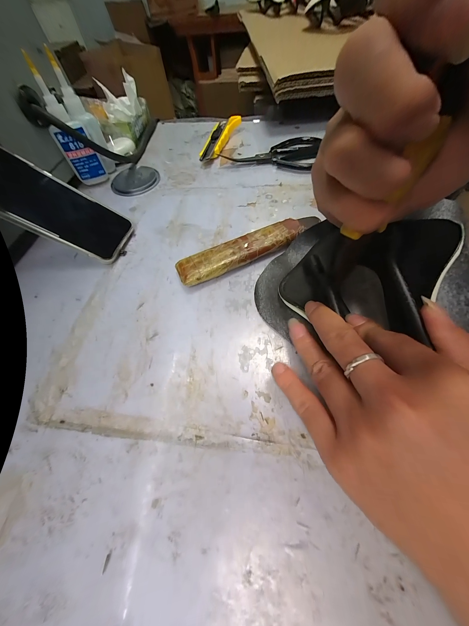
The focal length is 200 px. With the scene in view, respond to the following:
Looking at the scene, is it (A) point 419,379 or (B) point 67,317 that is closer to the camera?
(A) point 419,379

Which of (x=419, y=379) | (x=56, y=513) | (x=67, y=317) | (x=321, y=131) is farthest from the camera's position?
(x=321, y=131)

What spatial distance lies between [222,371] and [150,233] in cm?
21.6

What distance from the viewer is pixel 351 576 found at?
0.121 metres

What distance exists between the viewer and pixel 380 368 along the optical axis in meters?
0.105

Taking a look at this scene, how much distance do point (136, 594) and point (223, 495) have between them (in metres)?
0.070

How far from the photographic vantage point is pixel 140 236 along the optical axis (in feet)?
0.908

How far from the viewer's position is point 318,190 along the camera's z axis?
0.131 meters

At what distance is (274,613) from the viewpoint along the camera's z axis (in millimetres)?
117

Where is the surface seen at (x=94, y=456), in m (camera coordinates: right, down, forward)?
(-0.111, 0.114, 0.158)

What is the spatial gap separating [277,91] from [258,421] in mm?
502

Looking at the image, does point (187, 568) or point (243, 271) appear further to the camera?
point (243, 271)

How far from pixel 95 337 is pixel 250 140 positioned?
0.443 meters

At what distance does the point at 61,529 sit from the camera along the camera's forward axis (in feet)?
0.458

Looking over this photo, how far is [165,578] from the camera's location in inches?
4.93

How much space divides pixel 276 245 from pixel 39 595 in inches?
12.85

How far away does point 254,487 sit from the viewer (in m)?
0.143

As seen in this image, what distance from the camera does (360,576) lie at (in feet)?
0.397

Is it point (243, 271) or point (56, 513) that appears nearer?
point (56, 513)

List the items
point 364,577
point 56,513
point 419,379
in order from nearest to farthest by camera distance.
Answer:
1. point 419,379
2. point 364,577
3. point 56,513

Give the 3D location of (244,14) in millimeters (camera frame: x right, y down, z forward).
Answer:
(31, -943, 632)

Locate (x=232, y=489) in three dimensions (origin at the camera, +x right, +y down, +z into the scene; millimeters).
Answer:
(-1, 126, 143)

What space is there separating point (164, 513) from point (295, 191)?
38.7cm
